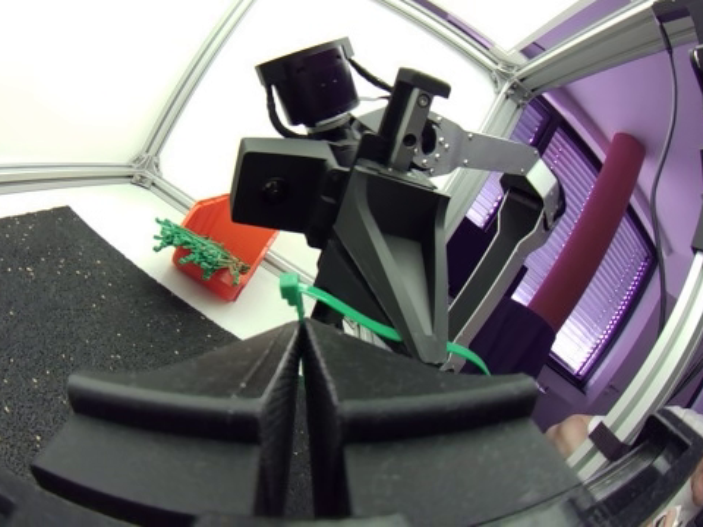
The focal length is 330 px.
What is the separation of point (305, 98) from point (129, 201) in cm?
61.3

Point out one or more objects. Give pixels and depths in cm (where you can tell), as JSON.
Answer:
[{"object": "tie", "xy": [352, 311]}, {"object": "red box", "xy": [239, 236], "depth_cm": 68.6}]

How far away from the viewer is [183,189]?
30.57 inches

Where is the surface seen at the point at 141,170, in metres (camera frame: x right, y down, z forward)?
(-0.527, -0.232, 0.695)

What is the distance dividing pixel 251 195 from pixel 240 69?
73.8 centimetres

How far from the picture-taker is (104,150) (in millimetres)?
561

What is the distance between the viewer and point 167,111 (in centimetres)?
68.8

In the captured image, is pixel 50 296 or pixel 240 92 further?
pixel 240 92

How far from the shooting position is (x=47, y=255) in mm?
288

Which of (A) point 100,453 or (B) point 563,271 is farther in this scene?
(B) point 563,271

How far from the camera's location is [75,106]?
1.304ft

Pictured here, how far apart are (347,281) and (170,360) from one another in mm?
286

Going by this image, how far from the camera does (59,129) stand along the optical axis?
15.36 inches

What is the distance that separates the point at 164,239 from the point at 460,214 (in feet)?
2.174

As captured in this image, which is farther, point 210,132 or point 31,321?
point 210,132

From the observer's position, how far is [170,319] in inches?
15.07

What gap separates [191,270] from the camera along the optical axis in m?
0.517

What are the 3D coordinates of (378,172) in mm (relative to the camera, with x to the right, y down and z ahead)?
(12, -39, 138)
